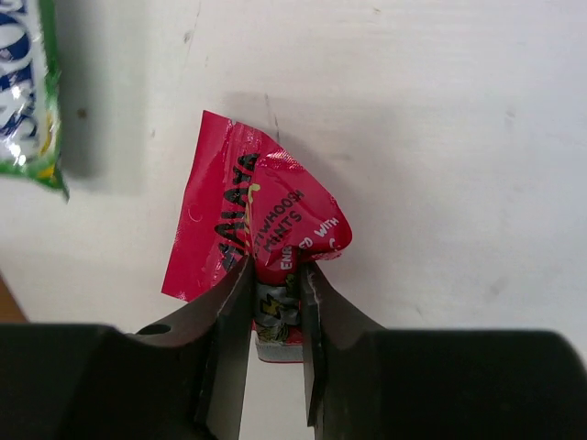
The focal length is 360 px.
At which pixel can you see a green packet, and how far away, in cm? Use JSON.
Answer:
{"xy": [27, 92], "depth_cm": 17.4}

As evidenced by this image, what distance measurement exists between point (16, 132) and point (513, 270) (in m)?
0.251

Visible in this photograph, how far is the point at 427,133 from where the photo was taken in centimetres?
16.4

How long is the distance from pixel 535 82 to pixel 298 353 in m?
0.151

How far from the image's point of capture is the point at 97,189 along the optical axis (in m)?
0.204

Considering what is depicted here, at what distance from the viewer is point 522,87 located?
153mm

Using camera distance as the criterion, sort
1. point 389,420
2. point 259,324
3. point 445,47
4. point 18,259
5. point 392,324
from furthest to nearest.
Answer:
point 18,259 → point 392,324 → point 445,47 → point 259,324 → point 389,420

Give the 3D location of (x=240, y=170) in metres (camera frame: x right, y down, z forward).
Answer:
(-0.022, -0.022, 0.147)

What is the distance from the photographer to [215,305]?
92 mm

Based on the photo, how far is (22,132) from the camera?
6.98 inches

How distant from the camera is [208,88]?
0.591 ft

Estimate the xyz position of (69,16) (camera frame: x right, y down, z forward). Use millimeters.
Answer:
(-118, -110, 187)

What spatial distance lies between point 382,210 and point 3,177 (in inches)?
8.84

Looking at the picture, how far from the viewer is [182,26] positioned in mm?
177

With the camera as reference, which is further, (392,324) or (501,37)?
(392,324)

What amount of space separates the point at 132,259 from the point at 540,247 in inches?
8.38

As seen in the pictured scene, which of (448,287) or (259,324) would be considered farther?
(448,287)

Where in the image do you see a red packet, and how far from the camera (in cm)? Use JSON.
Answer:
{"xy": [275, 215], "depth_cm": 13.3}

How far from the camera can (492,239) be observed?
0.549 feet
